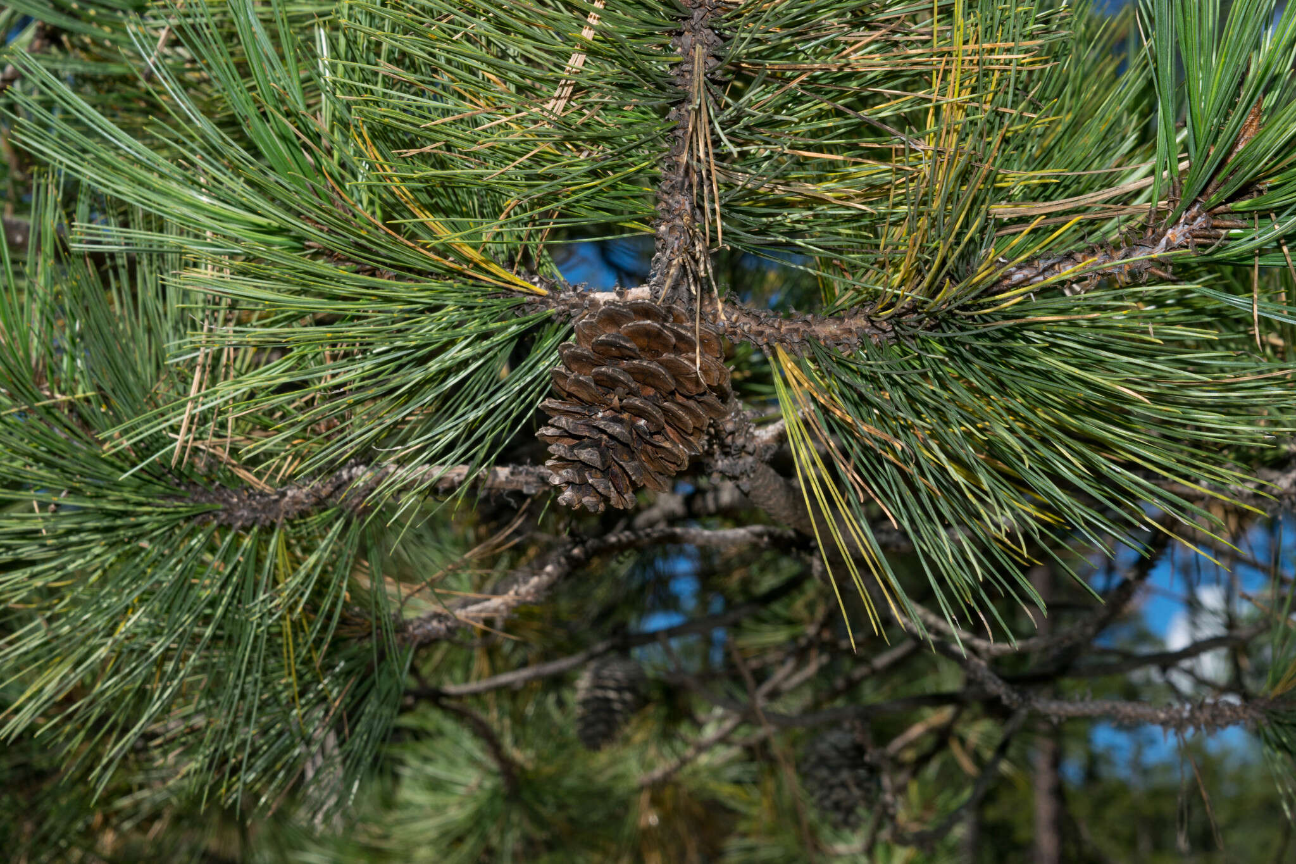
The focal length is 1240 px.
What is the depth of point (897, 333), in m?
0.500
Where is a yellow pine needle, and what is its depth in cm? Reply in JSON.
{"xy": [819, 488], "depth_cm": 52.7}
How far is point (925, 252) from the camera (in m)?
0.465
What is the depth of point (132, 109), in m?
0.816
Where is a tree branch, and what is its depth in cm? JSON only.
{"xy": [568, 564], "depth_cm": 70.8}
